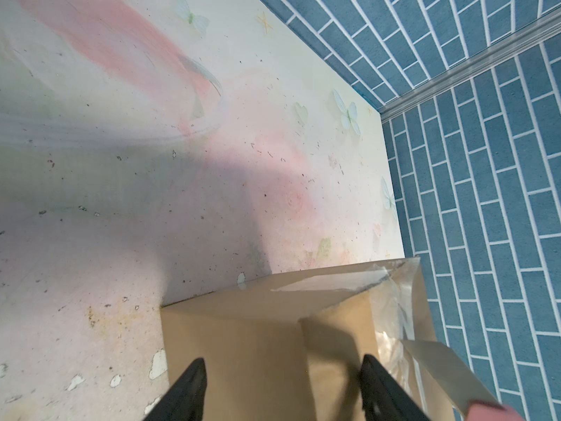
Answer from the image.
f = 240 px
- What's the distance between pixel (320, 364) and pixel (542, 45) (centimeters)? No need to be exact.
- ~83 cm.
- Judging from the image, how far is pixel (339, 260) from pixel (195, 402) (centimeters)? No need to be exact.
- ~36 cm.
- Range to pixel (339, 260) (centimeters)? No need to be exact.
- ~40 cm.
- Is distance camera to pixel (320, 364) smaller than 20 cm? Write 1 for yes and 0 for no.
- 1
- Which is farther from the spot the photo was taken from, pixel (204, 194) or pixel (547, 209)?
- Pixel (547, 209).
